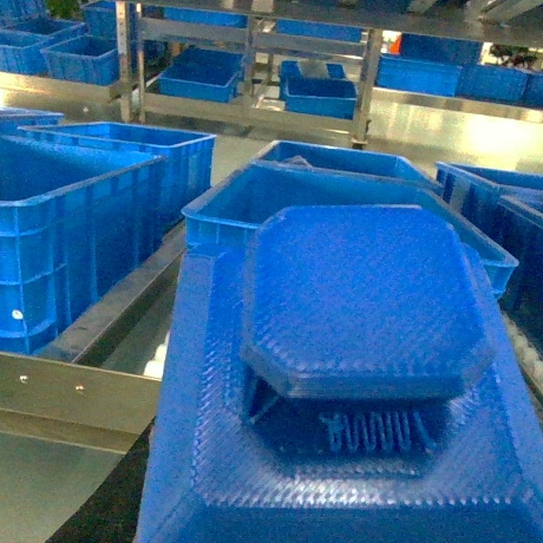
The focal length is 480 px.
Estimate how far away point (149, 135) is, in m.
1.26
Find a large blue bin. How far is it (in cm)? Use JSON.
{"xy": [371, 411], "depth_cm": 6.2}
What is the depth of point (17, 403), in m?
0.47
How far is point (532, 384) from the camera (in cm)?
59.4
